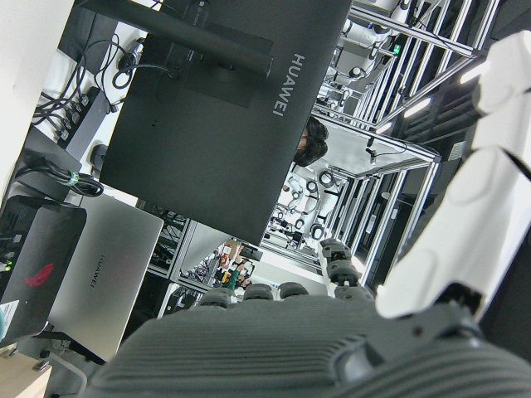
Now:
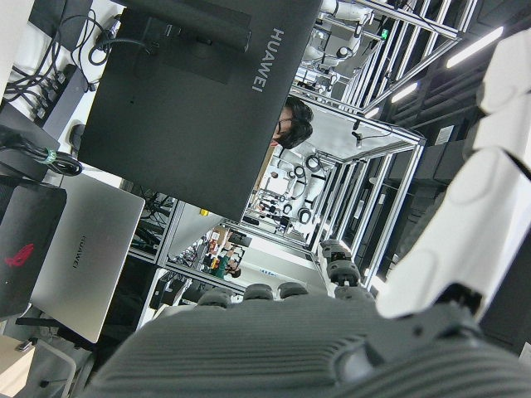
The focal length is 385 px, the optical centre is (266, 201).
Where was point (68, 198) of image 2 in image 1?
[88, 218]
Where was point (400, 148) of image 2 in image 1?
[414, 165]
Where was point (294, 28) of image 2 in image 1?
[315, 53]
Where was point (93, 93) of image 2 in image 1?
[115, 114]
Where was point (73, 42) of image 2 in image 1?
[97, 66]
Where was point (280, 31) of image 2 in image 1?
[301, 57]
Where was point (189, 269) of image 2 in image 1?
[200, 283]
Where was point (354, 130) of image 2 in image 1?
[368, 147]
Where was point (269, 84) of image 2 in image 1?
[289, 109]
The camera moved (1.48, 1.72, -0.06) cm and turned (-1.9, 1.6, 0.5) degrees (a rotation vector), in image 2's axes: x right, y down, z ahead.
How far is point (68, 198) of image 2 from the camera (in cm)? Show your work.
Same point in image 1: (88, 218)
Lens distortion: small
With the camera's turn undone = (88, 218) rotated by (1.9, -1.6, -0.5) degrees = (75, 207)
Disparity in y = 207 - 198 = 9 px, too small to triangulate
Estimated depth ≈ 81.2 cm
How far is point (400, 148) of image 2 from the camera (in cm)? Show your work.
Same point in image 1: (414, 165)
Lens distortion: small
With the camera's turn undone = (414, 165) rotated by (1.9, -1.6, -0.5) degrees = (402, 151)
Disparity in y = 151 - 148 = 3 px, too small to triangulate
Estimated depth ≈ 246.0 cm
